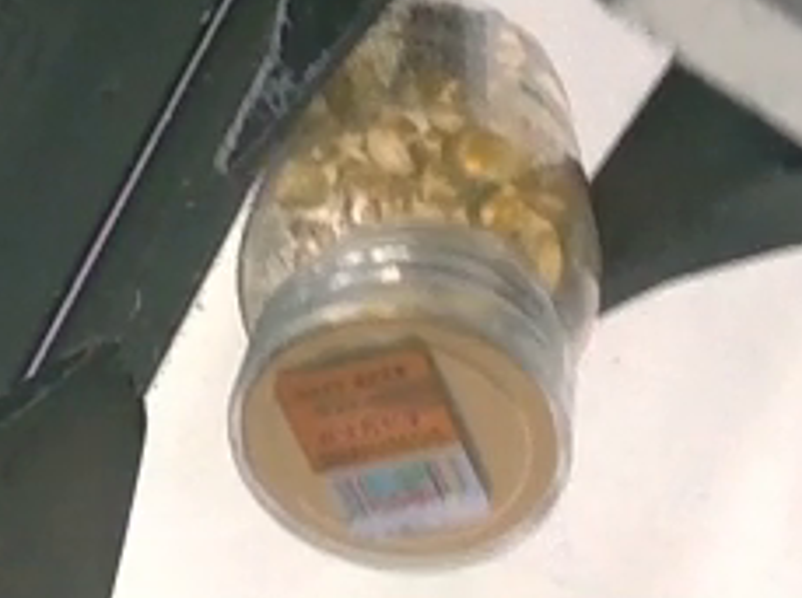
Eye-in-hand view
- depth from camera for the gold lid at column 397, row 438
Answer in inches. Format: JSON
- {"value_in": 6.3}
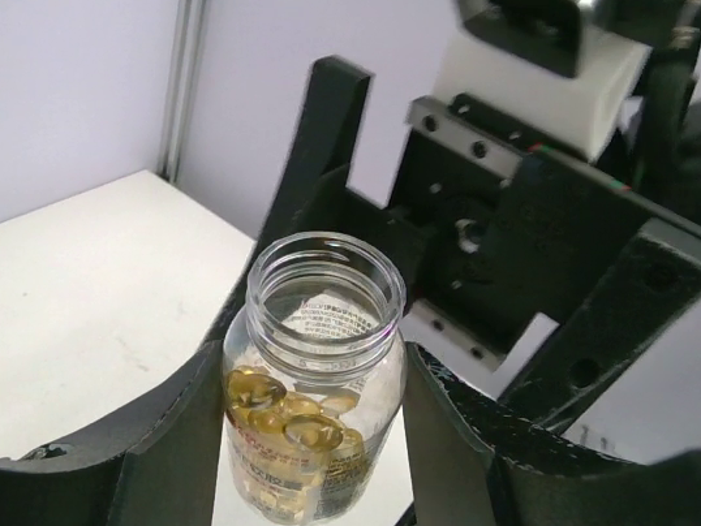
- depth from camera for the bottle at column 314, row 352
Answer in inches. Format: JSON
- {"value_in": 4.4}
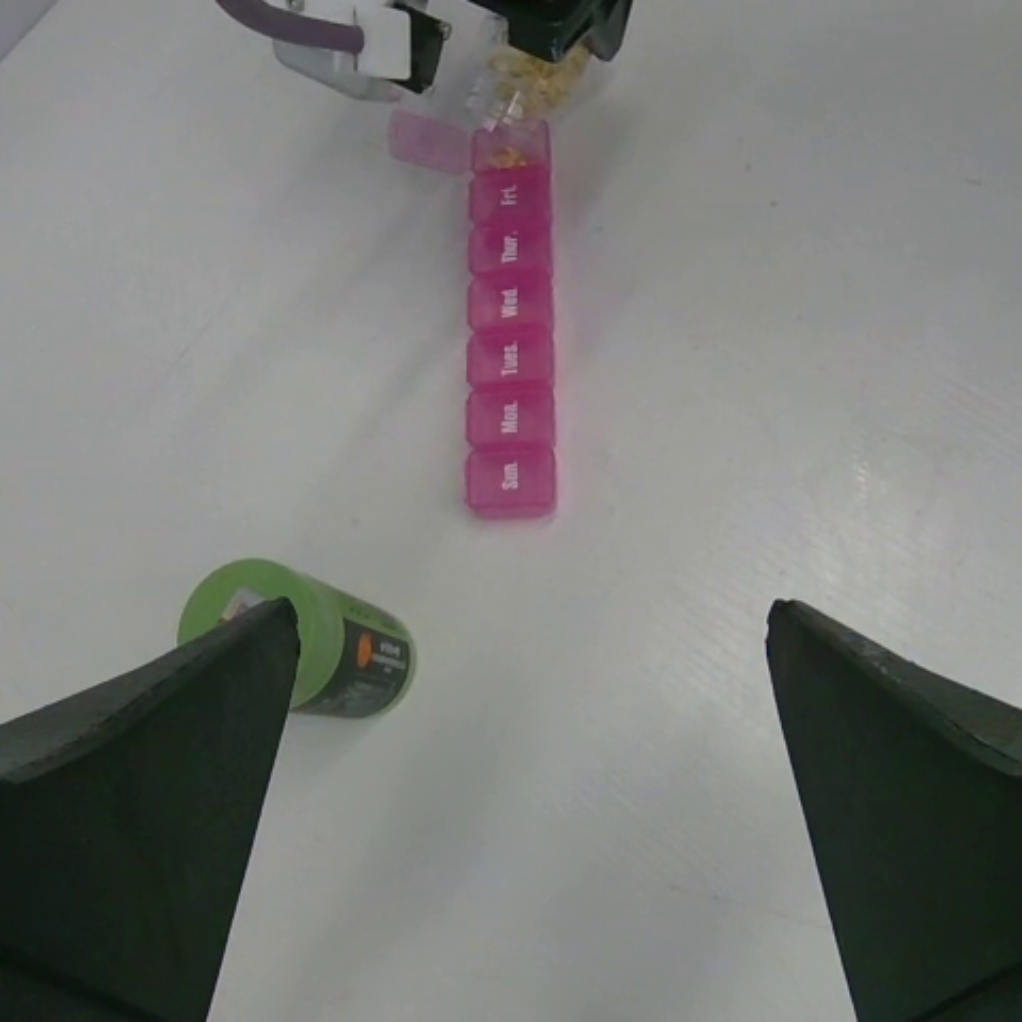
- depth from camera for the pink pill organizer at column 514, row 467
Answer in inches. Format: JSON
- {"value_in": 14.2}
